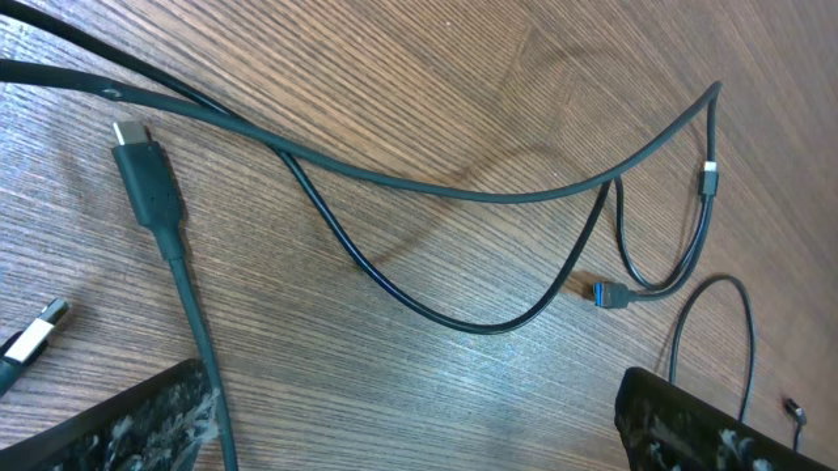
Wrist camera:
What's the distance between the gripper's fingertips and the small plug seen at (612, 293)? [cm] approximately 17.5 cm
